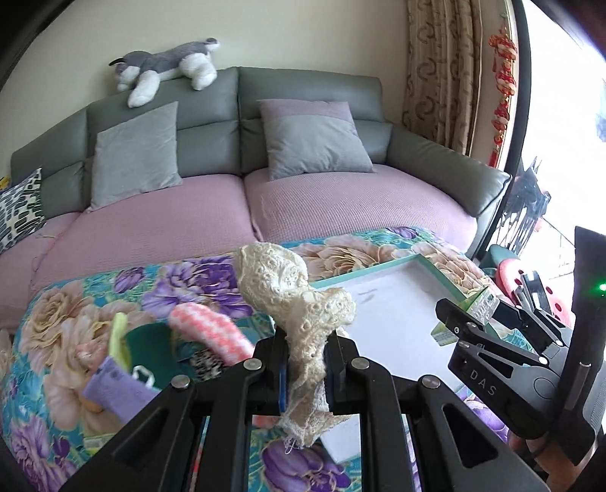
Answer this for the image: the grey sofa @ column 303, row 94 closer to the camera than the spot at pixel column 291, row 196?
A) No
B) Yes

A) No

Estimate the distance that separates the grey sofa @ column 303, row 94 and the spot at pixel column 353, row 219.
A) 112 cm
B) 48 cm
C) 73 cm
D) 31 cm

C) 73 cm

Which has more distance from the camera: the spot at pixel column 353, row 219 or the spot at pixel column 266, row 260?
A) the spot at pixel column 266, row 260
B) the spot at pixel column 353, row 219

B) the spot at pixel column 353, row 219

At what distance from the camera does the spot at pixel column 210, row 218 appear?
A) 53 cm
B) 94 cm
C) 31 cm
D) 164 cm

A) 53 cm

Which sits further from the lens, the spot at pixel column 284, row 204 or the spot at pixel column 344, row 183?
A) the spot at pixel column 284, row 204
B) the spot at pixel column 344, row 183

B) the spot at pixel column 344, row 183

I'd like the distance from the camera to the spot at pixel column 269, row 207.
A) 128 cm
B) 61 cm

B) 61 cm

